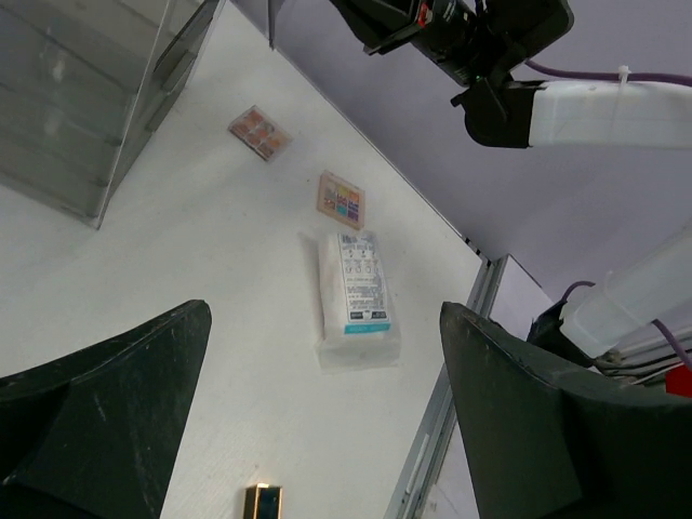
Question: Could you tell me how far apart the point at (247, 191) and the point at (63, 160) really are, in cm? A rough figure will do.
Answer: 21 centimetres

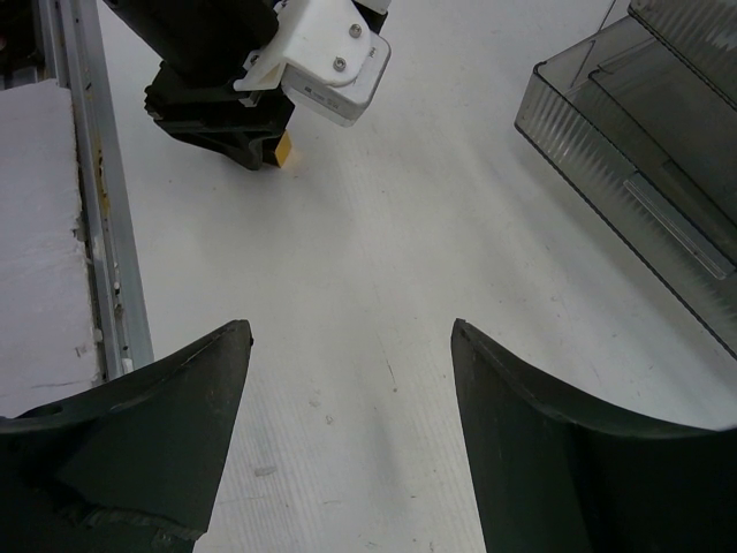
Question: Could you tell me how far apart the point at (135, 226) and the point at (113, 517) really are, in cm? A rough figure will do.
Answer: 33 centimetres

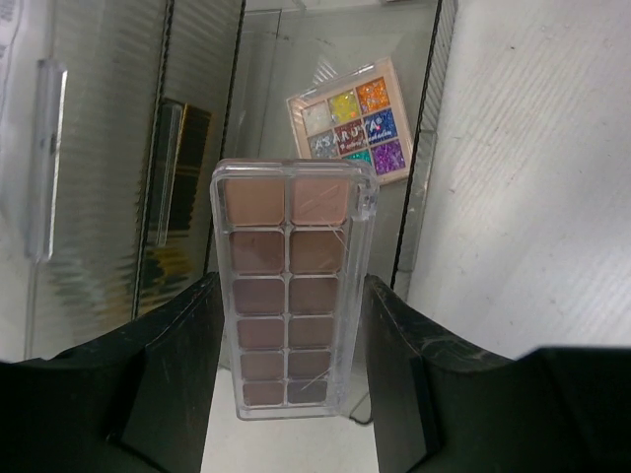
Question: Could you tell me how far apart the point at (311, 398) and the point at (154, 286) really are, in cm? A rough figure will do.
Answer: 10 centimetres

